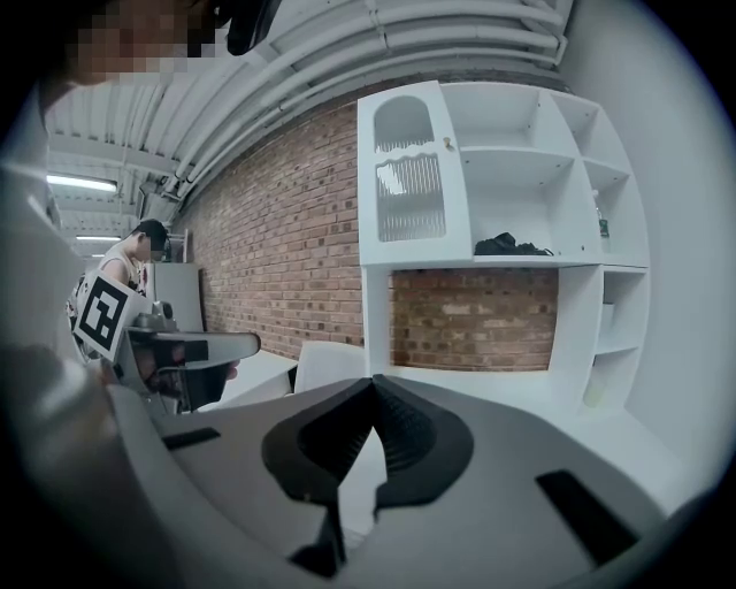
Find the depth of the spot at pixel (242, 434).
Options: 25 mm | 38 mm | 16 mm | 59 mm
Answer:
38 mm
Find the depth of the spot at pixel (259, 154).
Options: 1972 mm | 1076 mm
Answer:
1076 mm
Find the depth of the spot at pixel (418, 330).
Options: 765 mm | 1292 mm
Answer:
765 mm
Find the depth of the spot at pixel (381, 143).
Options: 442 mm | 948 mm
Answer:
442 mm
